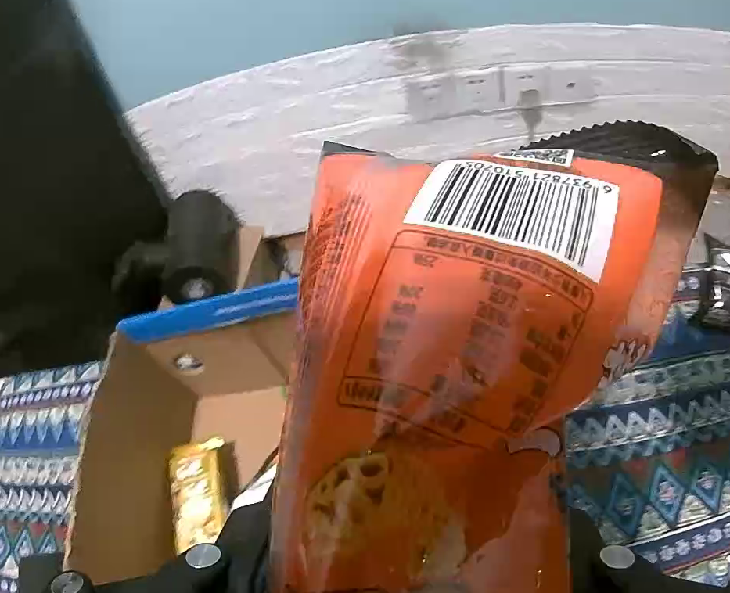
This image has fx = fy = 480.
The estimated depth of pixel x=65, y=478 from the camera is 37 cm.
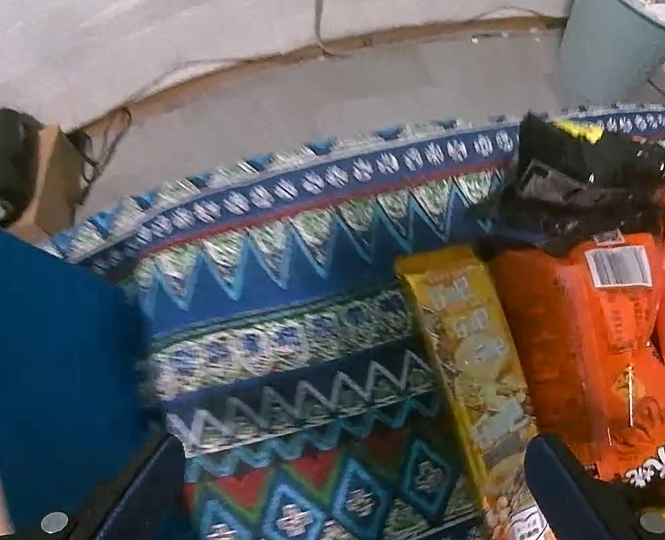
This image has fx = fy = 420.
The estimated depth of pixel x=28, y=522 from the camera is 9 cm.
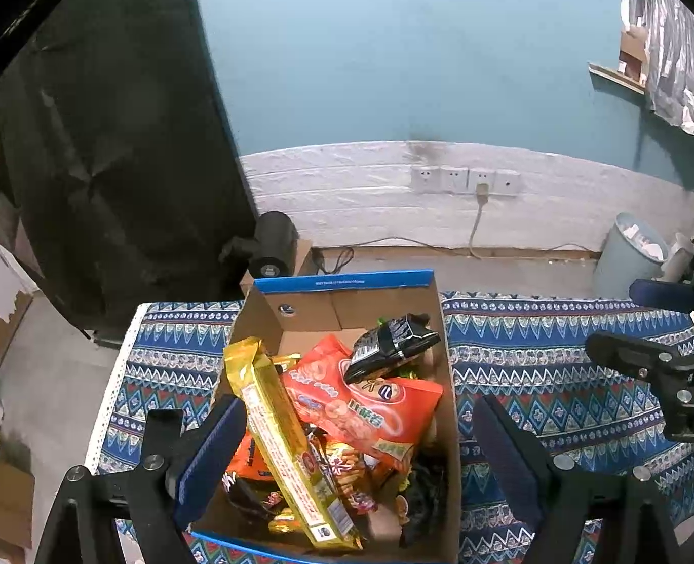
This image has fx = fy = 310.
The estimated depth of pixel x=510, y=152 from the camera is 75 cm.
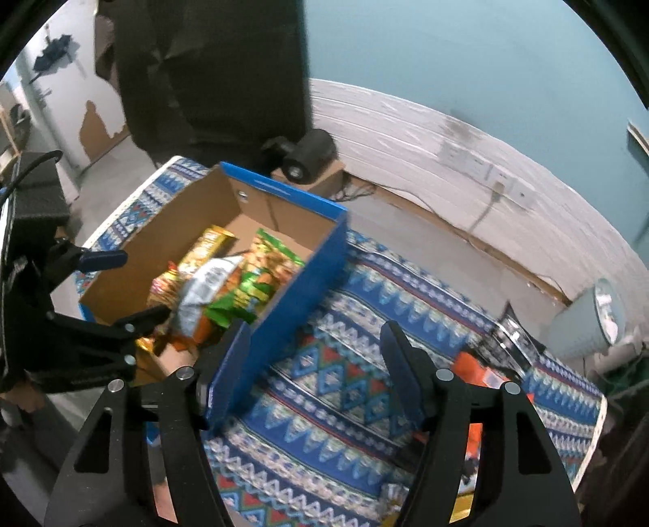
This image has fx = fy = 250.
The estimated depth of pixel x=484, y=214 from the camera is 70 cm.
